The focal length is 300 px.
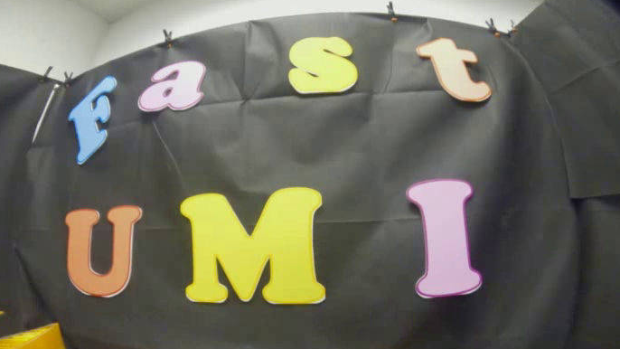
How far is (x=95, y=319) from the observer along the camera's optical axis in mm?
559

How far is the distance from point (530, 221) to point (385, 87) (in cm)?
54.9

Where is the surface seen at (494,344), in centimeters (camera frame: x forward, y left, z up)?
(50.3, -50.5, -44.9)

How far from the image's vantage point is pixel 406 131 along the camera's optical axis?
69.7cm

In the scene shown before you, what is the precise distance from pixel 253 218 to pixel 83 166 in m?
0.642

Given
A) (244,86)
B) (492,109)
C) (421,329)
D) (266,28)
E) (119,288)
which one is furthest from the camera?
(266,28)

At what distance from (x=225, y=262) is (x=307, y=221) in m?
0.226

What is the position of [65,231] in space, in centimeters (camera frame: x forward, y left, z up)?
(66.0, 78.2, -15.0)

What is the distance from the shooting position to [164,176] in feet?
2.353

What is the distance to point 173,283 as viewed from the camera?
61.4 cm

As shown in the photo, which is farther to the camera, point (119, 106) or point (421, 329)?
point (119, 106)

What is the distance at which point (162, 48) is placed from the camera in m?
0.907

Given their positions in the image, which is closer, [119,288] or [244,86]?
[119,288]

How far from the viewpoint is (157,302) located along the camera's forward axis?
0.592m

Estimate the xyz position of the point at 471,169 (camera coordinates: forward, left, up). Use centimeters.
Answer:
(63.2, -39.5, 3.7)

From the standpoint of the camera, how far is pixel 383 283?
0.579 metres

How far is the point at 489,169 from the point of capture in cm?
62.5

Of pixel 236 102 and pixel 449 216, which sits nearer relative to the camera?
pixel 449 216

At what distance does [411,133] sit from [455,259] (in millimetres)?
358

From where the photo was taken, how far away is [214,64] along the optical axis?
0.857 m

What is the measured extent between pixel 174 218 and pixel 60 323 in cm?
61.9

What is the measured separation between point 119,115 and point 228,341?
0.870m

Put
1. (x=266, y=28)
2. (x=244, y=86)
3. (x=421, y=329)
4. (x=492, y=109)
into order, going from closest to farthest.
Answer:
(x=421, y=329), (x=492, y=109), (x=244, y=86), (x=266, y=28)
